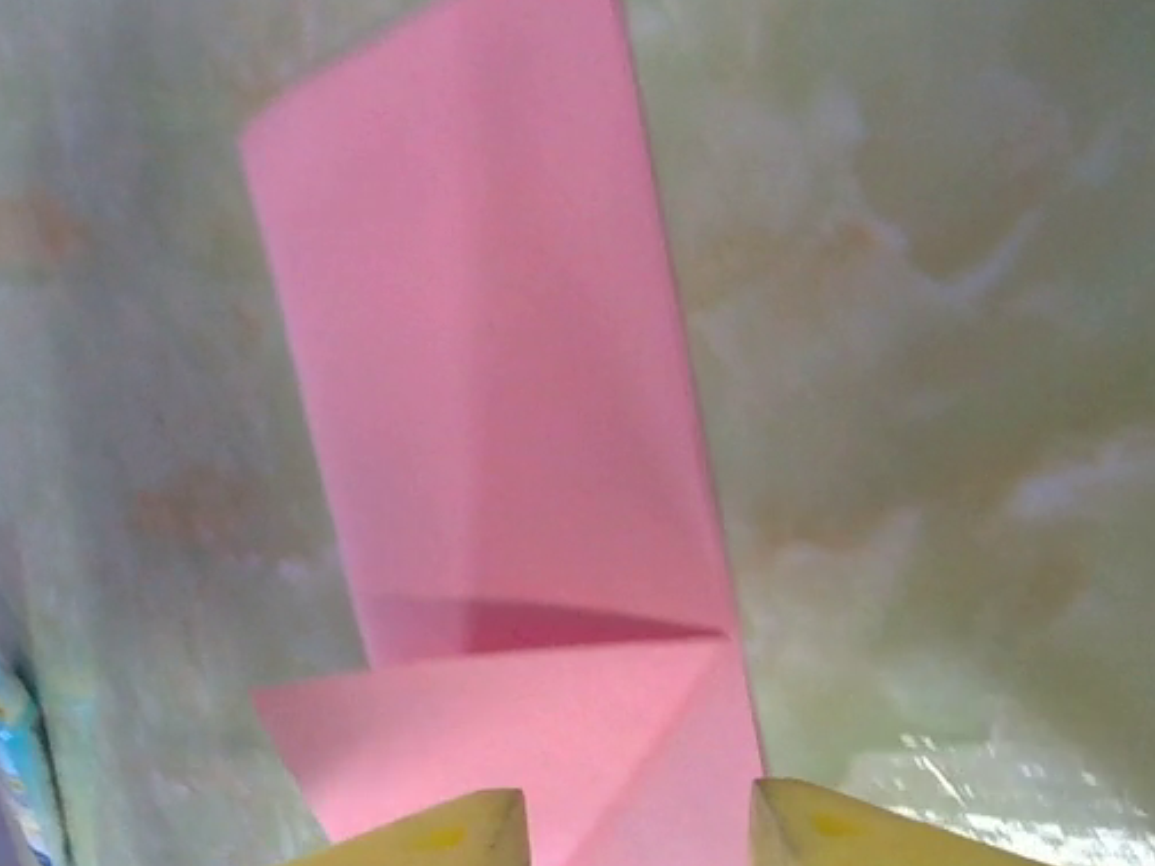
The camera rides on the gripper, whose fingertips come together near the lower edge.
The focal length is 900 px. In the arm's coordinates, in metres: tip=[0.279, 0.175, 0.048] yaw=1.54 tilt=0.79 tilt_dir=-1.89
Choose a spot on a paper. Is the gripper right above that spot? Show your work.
Paper: pixel (454, 186)
Where the gripper would land: (820, 704)
Gap right in the image ≈ -0.067 m
Gap up in the image ≈ 0.070 m
Image right, in the arm's axes = (cos(yaw), sin(yaw)) = (cos(1.54), sin(1.54)) = (0.031, 1.000)
Image up, in the arm's axes = (-sin(yaw), cos(yaw)) = (-1.000, 0.031)
Move = gap right × image right + gap up × image up = -0.067 × (0.031, 1.000) + 0.070 × (-1.000, 0.031) = (-0.072, -0.065) m
Target = tip + move = (0.279, 0.175) + (-0.072, -0.065) = (0.207, 0.110) m
Length of the move = √((-0.072)² + (-0.065)²) = 0.097 m
Lined up (within 0.02 m)? 0.097 ≥ 0.02, so no
